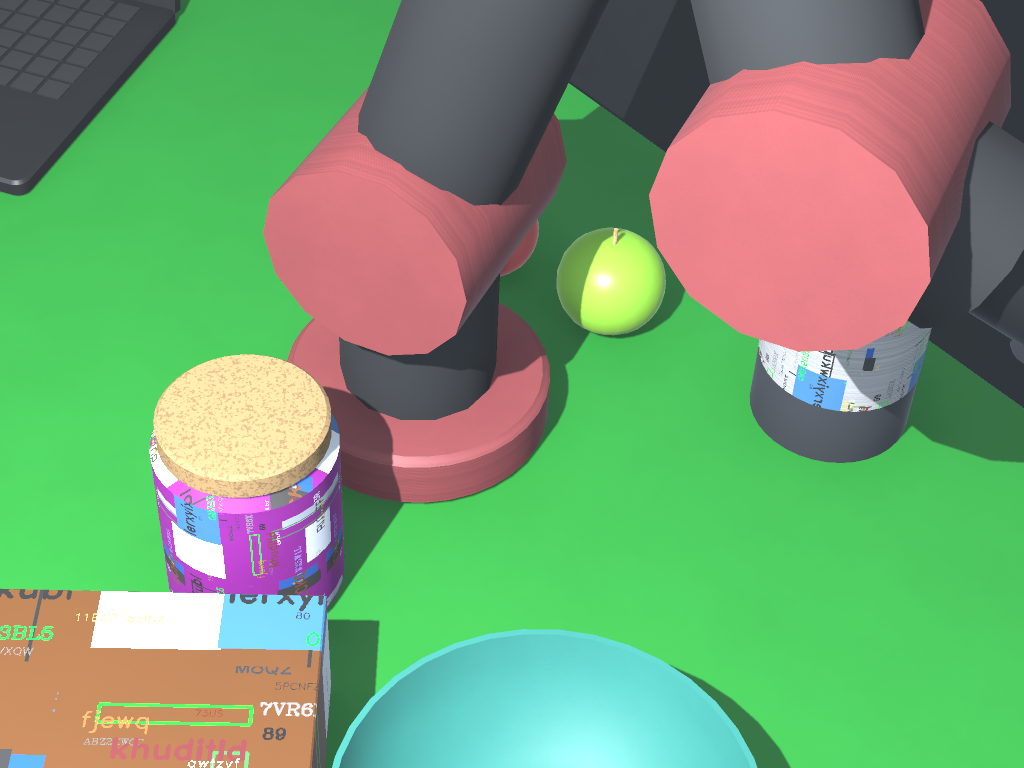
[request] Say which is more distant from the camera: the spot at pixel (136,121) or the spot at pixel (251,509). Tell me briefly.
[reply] Probably the spot at pixel (136,121).
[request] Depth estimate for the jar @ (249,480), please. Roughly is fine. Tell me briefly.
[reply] About 85 centimetres from the camera.
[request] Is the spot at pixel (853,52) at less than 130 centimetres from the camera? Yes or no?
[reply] yes
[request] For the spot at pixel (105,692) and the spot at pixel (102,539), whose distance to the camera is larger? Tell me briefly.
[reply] The spot at pixel (102,539), by depth.
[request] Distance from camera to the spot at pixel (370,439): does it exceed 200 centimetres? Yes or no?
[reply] no
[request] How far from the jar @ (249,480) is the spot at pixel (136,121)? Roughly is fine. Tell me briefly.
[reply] Somewhere around 44 centimetres.
